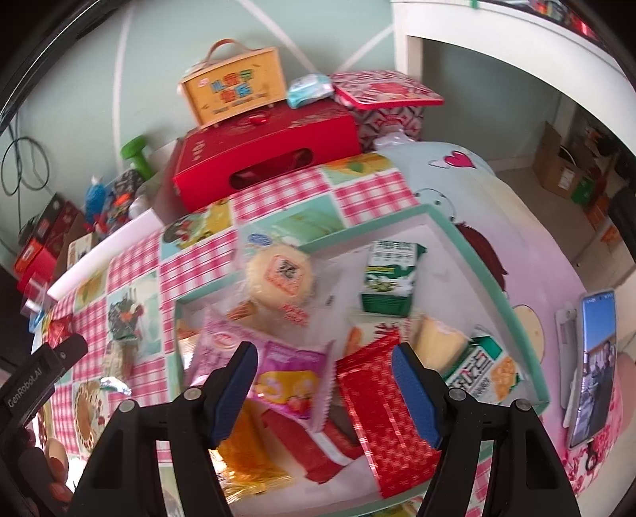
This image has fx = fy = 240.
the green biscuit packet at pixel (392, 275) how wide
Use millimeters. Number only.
43
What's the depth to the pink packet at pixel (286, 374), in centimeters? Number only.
15
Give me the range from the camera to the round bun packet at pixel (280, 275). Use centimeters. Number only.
19
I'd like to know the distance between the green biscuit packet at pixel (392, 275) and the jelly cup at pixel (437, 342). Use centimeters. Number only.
7
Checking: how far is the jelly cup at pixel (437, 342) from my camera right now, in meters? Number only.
0.16
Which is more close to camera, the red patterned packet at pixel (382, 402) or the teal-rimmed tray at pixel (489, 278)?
red patterned packet
